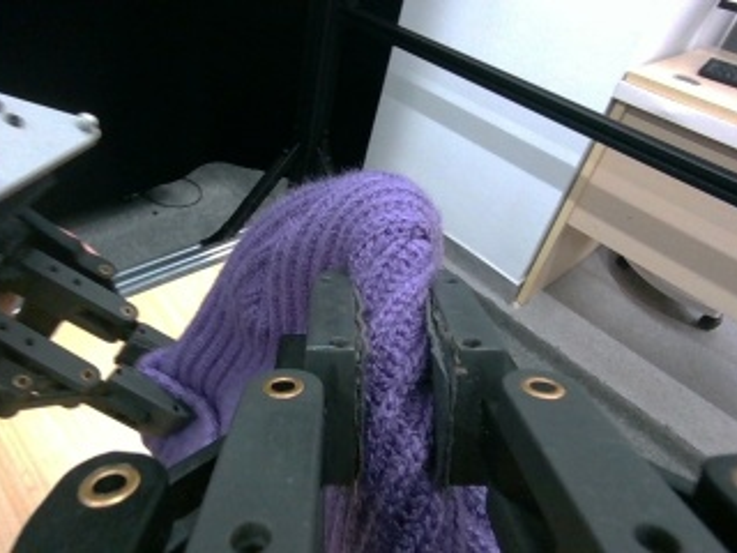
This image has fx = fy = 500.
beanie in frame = yes
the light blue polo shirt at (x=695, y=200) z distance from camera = light blue polo shirt not visible
